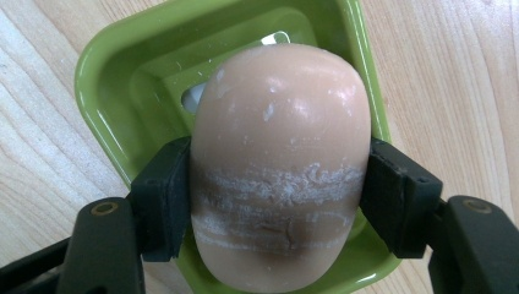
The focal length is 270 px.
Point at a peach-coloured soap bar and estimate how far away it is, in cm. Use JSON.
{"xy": [279, 143], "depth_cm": 6.8}
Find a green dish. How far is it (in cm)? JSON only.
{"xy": [156, 54], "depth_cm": 9.5}
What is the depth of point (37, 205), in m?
0.120
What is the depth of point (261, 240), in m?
0.078
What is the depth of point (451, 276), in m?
0.063
